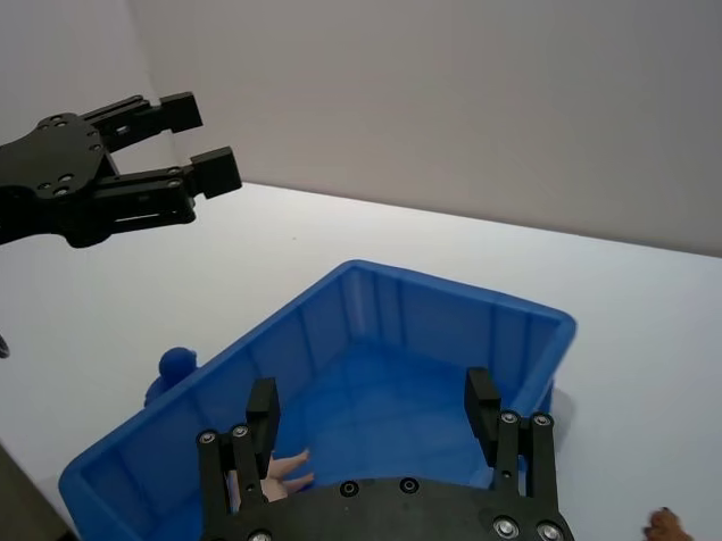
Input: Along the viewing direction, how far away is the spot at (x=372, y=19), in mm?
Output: About 529 mm.
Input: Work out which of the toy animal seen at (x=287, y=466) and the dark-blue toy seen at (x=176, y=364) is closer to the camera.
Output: The toy animal.
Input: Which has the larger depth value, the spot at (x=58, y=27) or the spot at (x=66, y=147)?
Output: The spot at (x=58, y=27).
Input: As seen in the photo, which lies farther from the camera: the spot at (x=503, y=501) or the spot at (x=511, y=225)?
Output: The spot at (x=511, y=225).
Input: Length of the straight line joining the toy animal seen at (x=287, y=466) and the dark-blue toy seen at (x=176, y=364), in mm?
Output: About 128 mm.
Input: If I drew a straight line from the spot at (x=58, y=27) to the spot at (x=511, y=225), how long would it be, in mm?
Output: About 727 mm.
